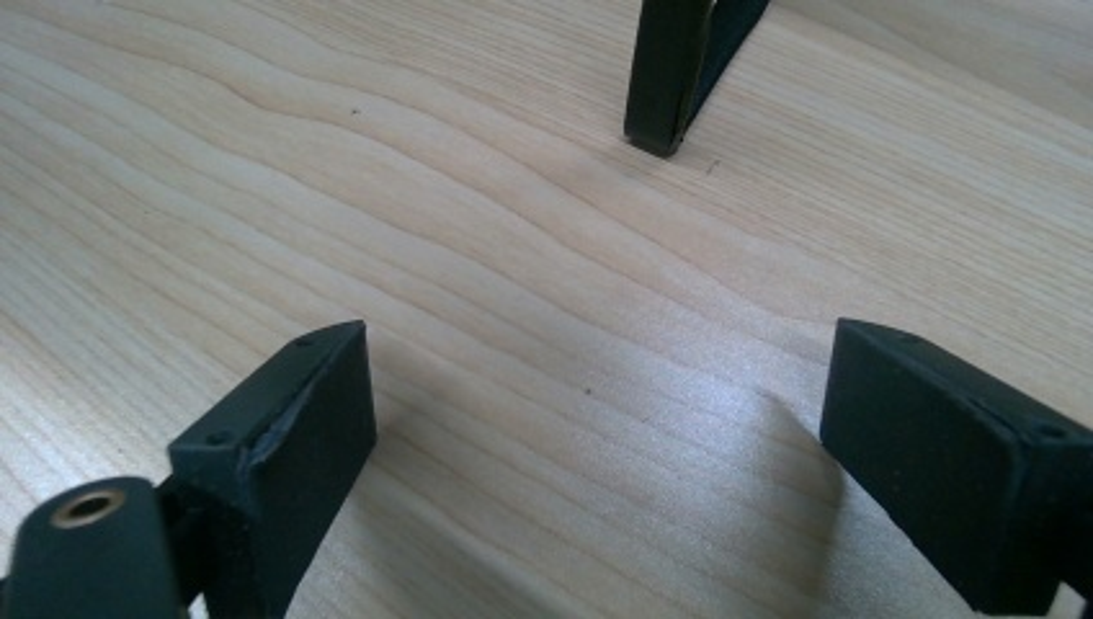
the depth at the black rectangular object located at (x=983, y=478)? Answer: Along the camera's viewing axis, the black rectangular object located at (x=983, y=478) is 58 mm out.
